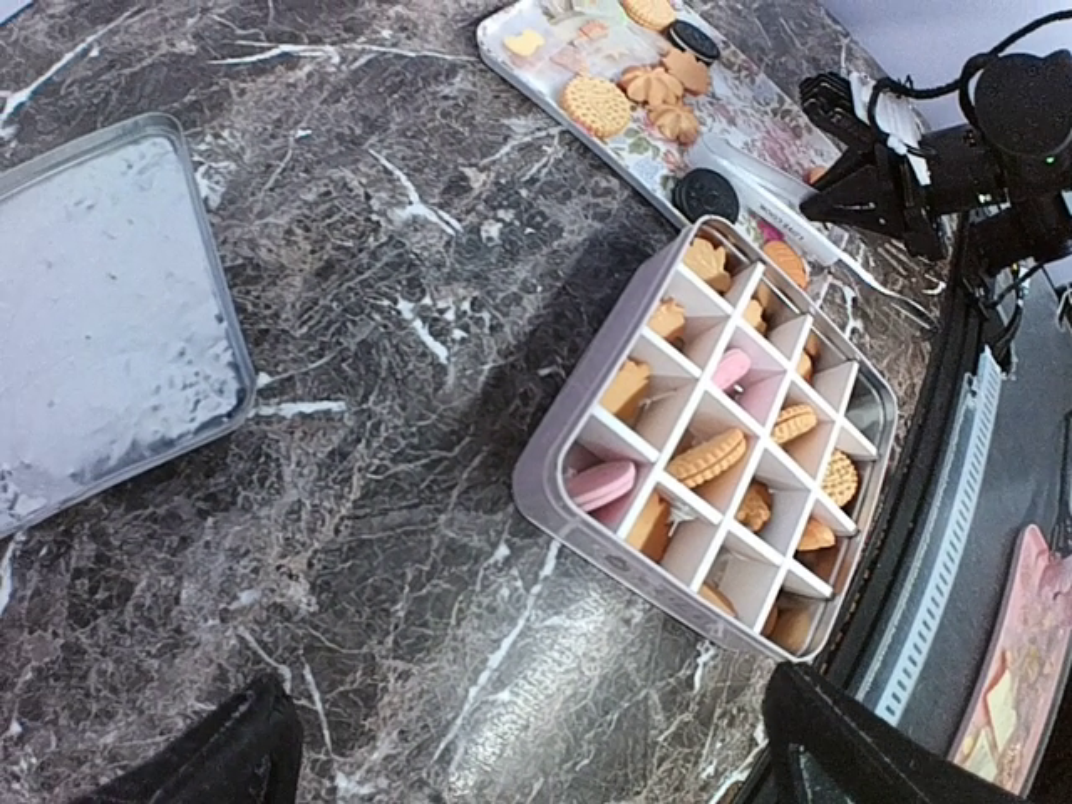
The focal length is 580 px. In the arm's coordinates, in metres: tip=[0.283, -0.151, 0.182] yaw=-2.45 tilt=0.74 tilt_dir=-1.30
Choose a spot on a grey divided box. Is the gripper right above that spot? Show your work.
Grey divided box: at (757, 570)
Where the gripper would land: (404, 609)
Gap right in the picture ≈ 0.173 m
Gap up in the picture ≈ 0.011 m
Picture right, in the arm's axes = (cos(yaw), sin(yaw)) = (cos(-2.45), sin(-2.45)) = (-0.770, -0.638)
Picture up, in the arm's axes = (-sin(yaw), cos(yaw)) = (0.638, -0.770)
Move = gap right · picture right + gap up · picture up = 0.173 · (-0.770, -0.638) + 0.011 · (0.638, -0.770) = (-0.126, -0.119) m
Goal = tip + move = (0.283, -0.151) + (-0.126, -0.119) = (0.157, -0.270) m
Length of the move = √((-0.126)² + (-0.119)²) = 0.173 m
Lined up (within 0.02 m)? 0.173 ≥ 0.02, so no
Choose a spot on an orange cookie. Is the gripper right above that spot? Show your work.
Orange cookie: at (682, 66)
Where the gripper would land: (404, 609)
Gap right in the picture ≈ 0.178 m
Gap up in the picture ≈ 0.360 m
Picture right, in the arm's axes = (cos(yaw), sin(yaw)) = (cos(-2.45), sin(-2.45)) = (-0.770, -0.638)
Picture up, in the arm's axes = (-sin(yaw), cos(yaw)) = (0.638, -0.770)
Move = gap right · picture right + gap up · picture up = 0.178 · (-0.770, -0.638) + 0.360 · (0.638, -0.770) = (0.093, -0.391) m
Goal = tip + move = (0.283, -0.151) + (0.093, -0.391) = (0.376, -0.542) m
Length of the move = √(0.093² + (-0.391)²) = 0.402 m
Lined up (within 0.02 m)? 0.402 ≥ 0.02, so no
